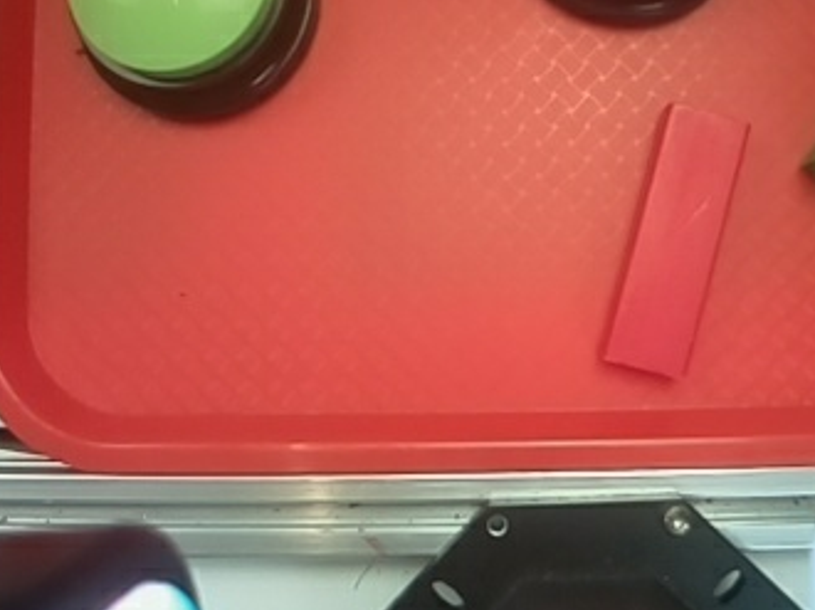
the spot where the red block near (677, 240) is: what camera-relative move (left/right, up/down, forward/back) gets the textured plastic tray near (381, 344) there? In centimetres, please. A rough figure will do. 10cm right, then 4cm up, then 1cm back
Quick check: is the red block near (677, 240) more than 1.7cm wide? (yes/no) yes
